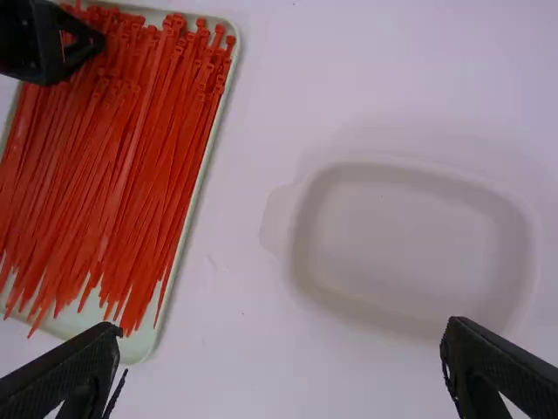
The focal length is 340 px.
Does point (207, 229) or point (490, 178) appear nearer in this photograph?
point (490, 178)

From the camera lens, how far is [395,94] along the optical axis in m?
0.327

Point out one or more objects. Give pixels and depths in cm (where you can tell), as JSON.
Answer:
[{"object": "dish", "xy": [410, 244], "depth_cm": 31.0}, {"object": "ties", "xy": [114, 166]}]

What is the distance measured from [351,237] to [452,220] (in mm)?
90

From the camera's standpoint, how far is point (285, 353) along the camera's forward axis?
1.069 feet

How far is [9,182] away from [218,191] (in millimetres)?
261

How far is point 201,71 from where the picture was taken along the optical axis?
35.5 centimetres

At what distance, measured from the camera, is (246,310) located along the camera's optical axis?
338 mm

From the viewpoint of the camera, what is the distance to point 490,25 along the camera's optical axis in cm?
31.6

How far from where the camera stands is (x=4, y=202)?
39.9 cm

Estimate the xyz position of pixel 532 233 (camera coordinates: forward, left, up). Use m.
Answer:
(0.258, -0.193, -0.015)

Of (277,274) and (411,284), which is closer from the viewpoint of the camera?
(411,284)

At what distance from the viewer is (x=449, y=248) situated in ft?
0.993

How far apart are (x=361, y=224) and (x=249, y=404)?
0.204 metres

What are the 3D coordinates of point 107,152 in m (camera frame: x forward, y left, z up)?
(0.371, 0.188, 0.067)

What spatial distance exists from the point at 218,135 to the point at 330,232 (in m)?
0.154

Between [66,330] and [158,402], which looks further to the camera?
[66,330]

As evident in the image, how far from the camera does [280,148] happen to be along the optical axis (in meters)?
0.345
